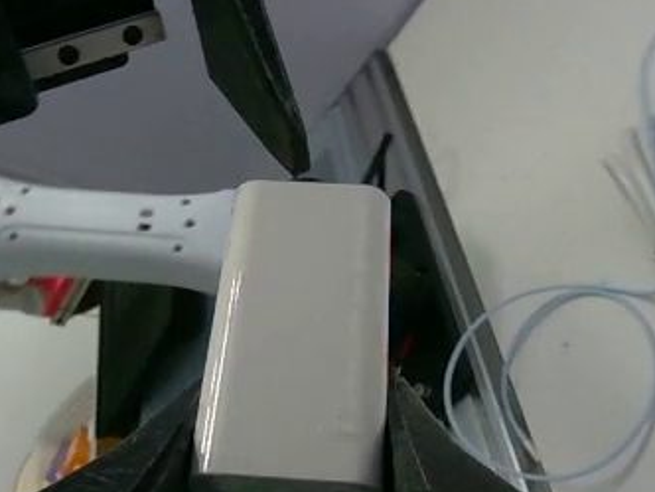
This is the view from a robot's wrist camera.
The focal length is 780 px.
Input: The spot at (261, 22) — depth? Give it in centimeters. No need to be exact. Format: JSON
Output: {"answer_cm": 18}
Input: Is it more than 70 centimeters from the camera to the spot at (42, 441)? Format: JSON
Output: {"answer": true}
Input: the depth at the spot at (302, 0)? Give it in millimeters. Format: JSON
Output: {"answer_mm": 731}
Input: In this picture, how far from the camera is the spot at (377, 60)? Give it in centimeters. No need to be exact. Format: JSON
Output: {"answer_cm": 77}
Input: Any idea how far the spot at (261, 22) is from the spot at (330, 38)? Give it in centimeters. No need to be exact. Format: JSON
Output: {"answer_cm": 60}
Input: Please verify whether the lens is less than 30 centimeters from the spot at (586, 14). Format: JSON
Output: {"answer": false}
